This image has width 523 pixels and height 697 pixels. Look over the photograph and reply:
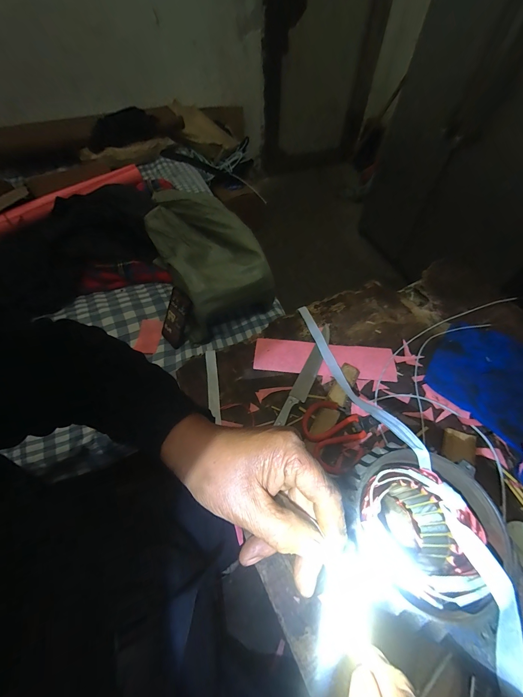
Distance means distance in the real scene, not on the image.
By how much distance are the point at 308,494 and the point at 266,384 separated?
12.86 inches

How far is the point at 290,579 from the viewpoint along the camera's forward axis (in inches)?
14.50

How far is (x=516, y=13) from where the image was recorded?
2.638 feet

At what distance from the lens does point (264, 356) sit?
1.803 feet

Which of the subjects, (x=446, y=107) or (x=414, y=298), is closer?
(x=414, y=298)

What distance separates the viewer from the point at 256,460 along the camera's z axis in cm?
19.9

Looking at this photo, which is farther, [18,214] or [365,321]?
[18,214]

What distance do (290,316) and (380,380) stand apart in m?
0.220

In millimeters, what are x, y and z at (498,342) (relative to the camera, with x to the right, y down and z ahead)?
(477, -13, 565)

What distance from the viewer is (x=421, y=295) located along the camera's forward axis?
2.150 feet

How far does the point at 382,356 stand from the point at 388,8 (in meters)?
2.453

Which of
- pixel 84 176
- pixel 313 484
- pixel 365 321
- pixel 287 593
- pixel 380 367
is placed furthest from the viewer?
pixel 84 176

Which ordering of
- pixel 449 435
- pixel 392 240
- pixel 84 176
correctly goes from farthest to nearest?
pixel 392 240, pixel 84 176, pixel 449 435

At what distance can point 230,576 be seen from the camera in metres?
0.815

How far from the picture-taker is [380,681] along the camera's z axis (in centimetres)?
14.7

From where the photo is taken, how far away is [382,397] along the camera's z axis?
0.508 m

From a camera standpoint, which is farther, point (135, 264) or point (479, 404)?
point (135, 264)

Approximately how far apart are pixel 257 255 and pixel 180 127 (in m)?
1.237

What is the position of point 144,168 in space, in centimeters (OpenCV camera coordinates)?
(-60.3, -92.5, 144.5)

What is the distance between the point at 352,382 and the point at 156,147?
5.041 ft

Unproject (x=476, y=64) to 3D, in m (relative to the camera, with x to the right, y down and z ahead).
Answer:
(0.712, -0.941, 0.932)

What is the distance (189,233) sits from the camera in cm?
83.4

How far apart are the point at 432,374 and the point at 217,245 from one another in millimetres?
628
